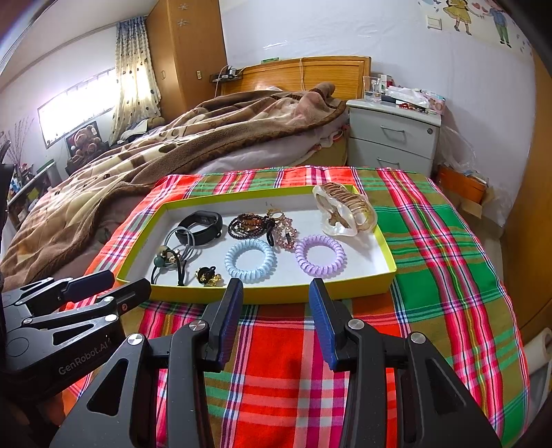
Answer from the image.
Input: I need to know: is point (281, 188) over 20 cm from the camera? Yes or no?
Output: Yes.
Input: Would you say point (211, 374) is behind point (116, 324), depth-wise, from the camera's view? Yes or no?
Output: Yes.
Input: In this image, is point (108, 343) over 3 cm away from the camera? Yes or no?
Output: Yes.
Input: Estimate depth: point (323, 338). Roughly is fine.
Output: Around 8 cm.
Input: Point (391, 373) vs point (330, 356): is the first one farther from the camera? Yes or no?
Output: Yes.
